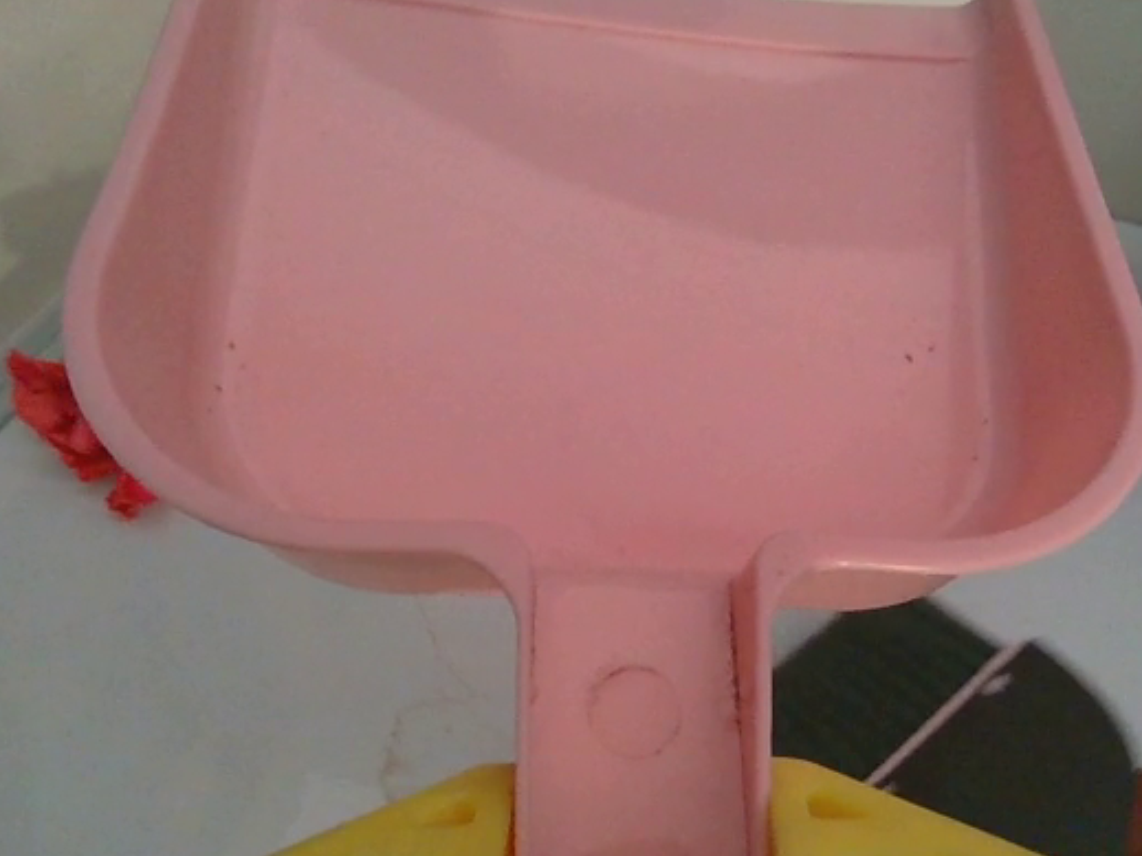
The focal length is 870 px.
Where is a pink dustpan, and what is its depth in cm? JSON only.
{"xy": [643, 309], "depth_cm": 14.3}
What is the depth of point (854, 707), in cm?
31.9
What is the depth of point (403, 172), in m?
0.15
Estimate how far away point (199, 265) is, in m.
0.13
